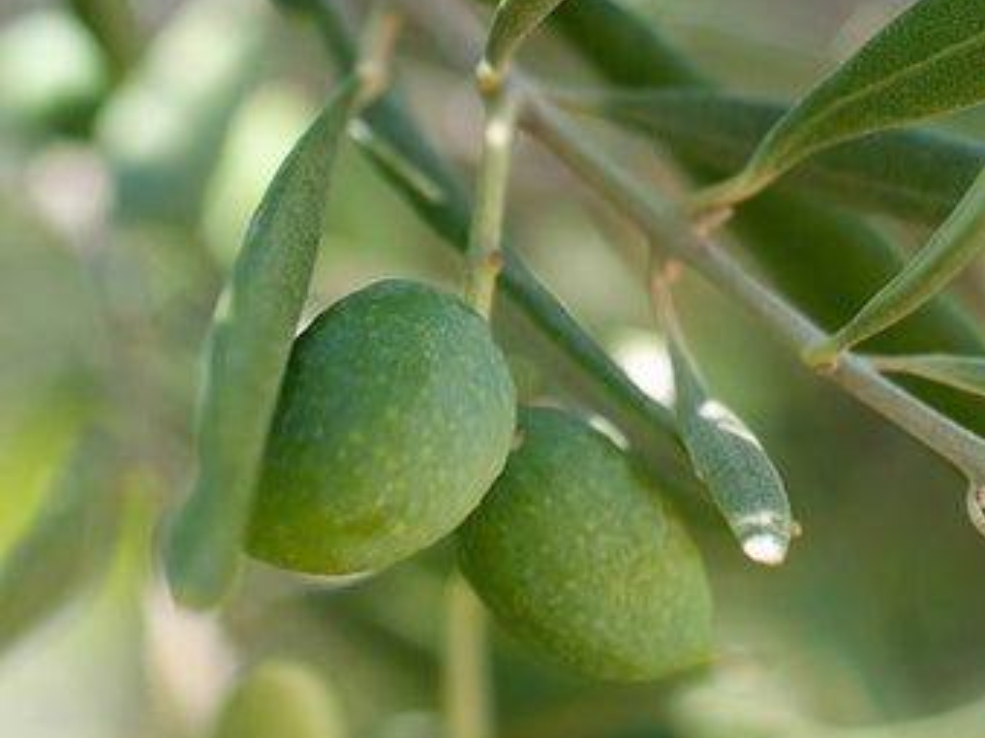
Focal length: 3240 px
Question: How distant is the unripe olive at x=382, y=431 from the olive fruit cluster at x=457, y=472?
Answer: 0.5 centimetres.

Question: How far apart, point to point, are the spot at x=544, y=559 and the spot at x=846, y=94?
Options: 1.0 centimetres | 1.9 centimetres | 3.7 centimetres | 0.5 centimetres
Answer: 3.7 centimetres

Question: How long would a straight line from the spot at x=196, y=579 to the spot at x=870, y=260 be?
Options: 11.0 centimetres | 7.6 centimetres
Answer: 7.6 centimetres

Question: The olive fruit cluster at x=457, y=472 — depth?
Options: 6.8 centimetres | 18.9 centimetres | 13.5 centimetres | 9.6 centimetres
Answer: 18.9 centimetres

